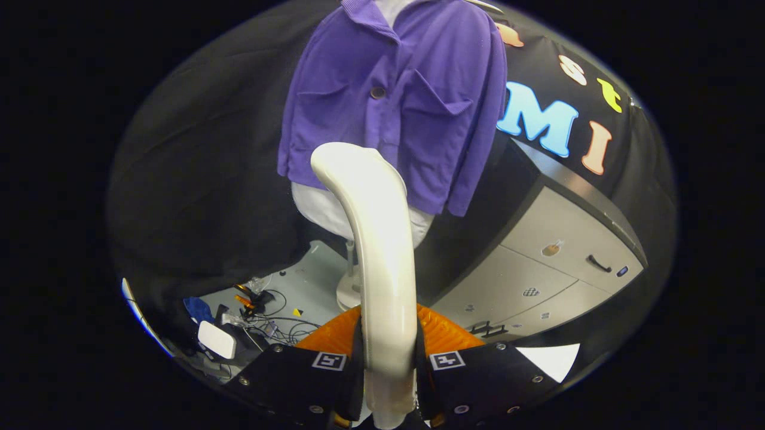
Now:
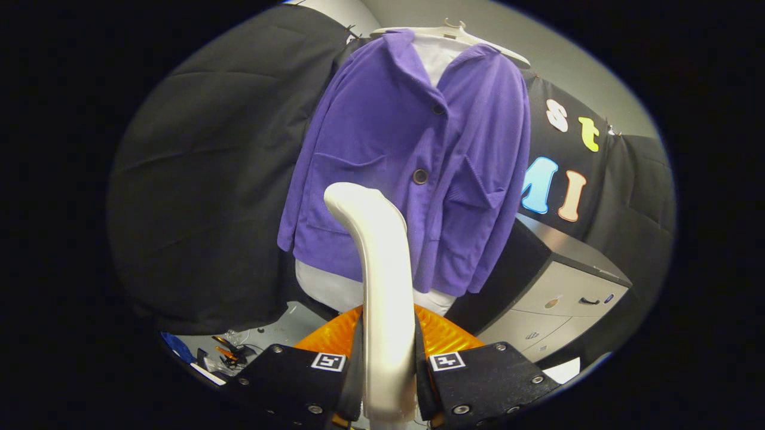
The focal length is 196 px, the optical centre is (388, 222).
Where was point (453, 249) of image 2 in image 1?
[420, 158]
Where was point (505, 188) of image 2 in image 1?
[475, 99]
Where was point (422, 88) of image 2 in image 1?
[374, 29]
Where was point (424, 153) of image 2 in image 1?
[379, 74]
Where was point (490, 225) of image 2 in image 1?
[461, 135]
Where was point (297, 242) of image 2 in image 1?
[290, 166]
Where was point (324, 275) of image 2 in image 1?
[311, 191]
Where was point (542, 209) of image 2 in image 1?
[563, 152]
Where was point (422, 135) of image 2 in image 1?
[377, 62]
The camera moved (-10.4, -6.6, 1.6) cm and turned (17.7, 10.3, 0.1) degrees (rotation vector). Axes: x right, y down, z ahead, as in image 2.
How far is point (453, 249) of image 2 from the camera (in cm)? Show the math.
Same point in image 1: (420, 158)
Lens distortion: too large to triangulate
Depth by eye ≈ 28.3 cm
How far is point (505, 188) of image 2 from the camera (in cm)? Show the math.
Same point in image 1: (475, 99)
Lens distortion: too large to triangulate
Depth by eye ≈ 26.7 cm
